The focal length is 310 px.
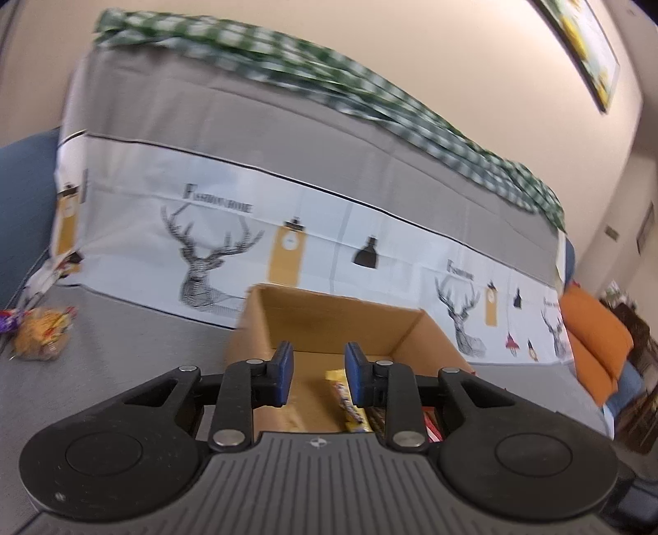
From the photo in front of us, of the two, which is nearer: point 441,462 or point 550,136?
point 441,462

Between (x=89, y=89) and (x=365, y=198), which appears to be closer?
(x=89, y=89)

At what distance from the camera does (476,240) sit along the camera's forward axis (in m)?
0.763

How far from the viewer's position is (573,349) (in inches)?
34.62

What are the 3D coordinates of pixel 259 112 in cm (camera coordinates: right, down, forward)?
(-11.1, -29.4, 49.2)

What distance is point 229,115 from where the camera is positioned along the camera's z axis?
1.562ft

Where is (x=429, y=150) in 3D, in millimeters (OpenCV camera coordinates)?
(250, -286, 634)

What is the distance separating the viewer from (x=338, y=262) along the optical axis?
618 millimetres

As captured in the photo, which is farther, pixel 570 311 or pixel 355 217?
pixel 570 311

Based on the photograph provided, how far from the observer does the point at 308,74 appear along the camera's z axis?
472 mm

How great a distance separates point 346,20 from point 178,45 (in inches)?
17.03

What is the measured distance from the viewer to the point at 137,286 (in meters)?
0.414

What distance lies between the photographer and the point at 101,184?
1.378 feet

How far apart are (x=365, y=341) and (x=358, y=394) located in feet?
1.202

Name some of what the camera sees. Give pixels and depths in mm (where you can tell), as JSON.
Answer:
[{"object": "orange cushion", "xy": [596, 350]}, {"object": "purple pack", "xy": [5, 321]}, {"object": "open cardboard box", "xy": [287, 317], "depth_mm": 380}]

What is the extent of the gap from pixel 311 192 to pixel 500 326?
2.193 feet

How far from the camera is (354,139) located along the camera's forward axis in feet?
1.872

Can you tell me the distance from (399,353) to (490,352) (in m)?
0.405
